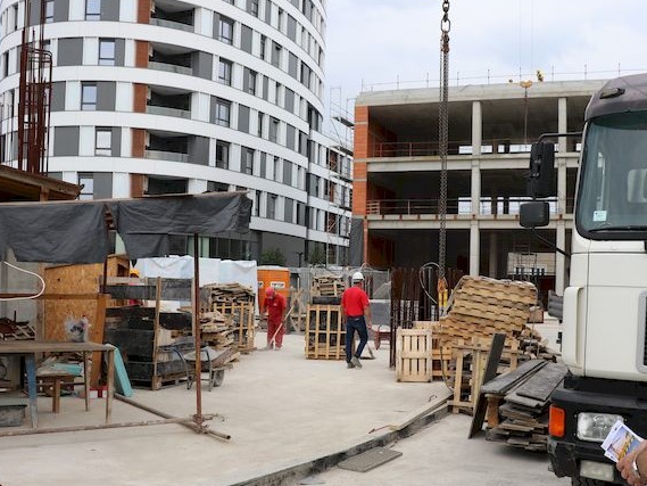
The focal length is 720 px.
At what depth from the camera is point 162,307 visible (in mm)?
16664

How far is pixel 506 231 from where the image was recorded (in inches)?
1826

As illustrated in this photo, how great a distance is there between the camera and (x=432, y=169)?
4333 cm

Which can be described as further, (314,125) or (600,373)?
(314,125)

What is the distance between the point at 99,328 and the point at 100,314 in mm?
228

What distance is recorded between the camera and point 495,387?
8496mm

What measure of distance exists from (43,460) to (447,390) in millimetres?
7038

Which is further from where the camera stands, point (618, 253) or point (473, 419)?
point (473, 419)

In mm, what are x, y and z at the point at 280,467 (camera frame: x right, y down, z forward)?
(-424, 2213, 7142)

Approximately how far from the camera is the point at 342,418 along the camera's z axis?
10156 mm

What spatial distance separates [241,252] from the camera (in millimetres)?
54552

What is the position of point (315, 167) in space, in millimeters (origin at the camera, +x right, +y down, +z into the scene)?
(-712, -6929, 66688)

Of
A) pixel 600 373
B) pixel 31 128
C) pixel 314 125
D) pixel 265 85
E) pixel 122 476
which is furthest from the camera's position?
pixel 314 125

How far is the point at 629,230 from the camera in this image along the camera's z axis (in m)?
5.23

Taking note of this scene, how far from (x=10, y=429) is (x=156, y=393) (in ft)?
11.4

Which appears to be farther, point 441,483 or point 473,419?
point 473,419

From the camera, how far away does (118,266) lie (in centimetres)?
1516

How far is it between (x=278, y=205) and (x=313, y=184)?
824 centimetres

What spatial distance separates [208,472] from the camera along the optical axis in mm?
7117

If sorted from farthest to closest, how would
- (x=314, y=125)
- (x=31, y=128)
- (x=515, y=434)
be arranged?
(x=314, y=125), (x=31, y=128), (x=515, y=434)

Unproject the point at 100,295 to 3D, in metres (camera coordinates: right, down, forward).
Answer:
(-3.36, 0.79, 11.11)

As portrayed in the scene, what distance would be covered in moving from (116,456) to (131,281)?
5.83m

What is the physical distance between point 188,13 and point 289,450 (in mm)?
48342
